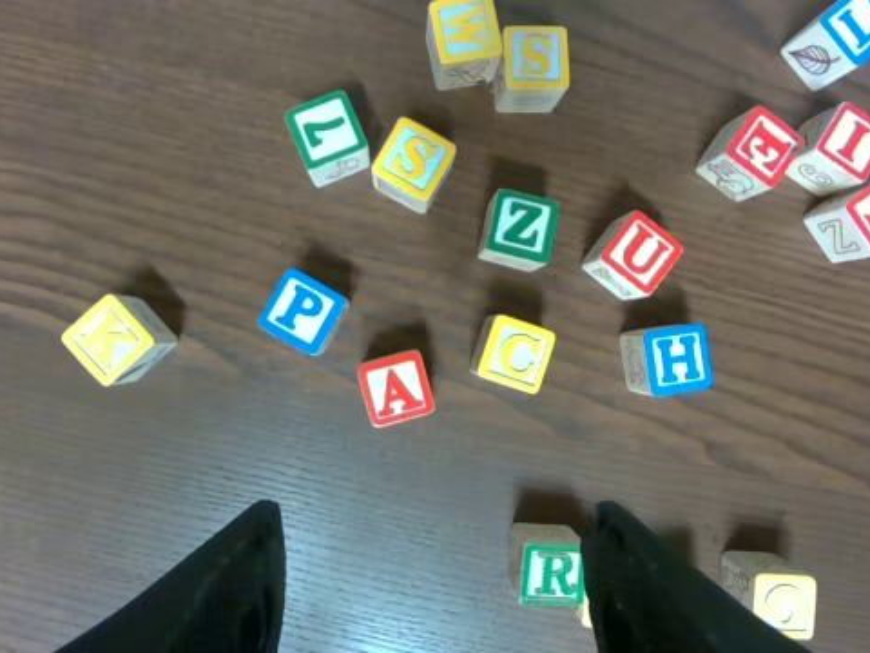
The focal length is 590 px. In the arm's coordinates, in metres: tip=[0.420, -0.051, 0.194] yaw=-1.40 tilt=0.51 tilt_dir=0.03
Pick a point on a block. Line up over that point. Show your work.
Block: at (396, 385)
Spot straight below the gripper: (396, 421)
Gap right in the picture: about 0.000 m
Gap up in the picture: about 0.016 m
Picture right, in the arm's axes = (cos(yaw), sin(yaw)) = (cos(-1.40), sin(-1.40)) = (0.170, -0.985)
Picture up, in the arm's axes = (-sin(yaw), cos(yaw)) = (0.985, 0.170)
Move = gap right * picture right + gap up * picture up = 0.000 * (0.170, -0.985) + 0.016 * (0.985, 0.170) = (0.016, 0.003) m
Target = tip + move = (0.420, -0.051) + (0.016, 0.003) = (0.436, -0.048) m
Length of the move = sqrt(0.016^2 + 0.003^2) = 0.016 m
Lined up already (within 0.02 m)? 0.016 < 0.02, so yes
